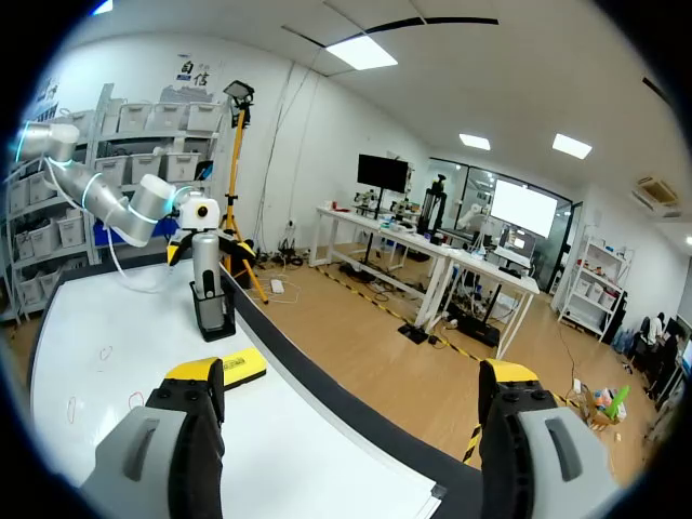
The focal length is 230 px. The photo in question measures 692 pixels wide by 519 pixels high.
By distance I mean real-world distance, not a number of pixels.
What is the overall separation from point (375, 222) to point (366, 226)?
0.754 ft

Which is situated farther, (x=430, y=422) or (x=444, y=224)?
(x=444, y=224)

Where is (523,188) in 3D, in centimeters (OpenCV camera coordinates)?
(149.4, -65.7, 148.2)

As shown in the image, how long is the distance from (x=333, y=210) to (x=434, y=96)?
87.53 inches

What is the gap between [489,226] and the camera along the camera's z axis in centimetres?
239.7

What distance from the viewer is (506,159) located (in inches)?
151.55

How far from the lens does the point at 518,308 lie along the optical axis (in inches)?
65.48

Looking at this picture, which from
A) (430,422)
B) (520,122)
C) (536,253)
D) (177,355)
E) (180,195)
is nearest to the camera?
(177,355)

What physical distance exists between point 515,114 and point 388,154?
2545 millimetres

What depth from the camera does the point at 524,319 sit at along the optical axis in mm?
2434

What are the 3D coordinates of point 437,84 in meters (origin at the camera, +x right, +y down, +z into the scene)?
(1.077, -2.256, 2.053)

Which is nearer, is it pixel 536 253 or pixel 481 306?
pixel 481 306

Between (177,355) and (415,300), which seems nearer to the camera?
(177,355)

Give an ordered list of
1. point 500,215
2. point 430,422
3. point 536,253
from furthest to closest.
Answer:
1. point 536,253
2. point 500,215
3. point 430,422

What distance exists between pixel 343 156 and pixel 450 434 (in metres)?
3.559

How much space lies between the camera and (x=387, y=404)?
3.735 feet

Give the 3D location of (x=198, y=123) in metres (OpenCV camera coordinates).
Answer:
(-1.166, -1.071, 1.194)

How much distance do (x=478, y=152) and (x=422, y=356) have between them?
487.7cm

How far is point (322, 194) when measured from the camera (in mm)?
3235

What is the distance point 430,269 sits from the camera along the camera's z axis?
11.747 ft

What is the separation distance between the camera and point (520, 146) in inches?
111.78

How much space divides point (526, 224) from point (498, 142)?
279.9cm

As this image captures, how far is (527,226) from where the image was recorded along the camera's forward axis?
152.2cm
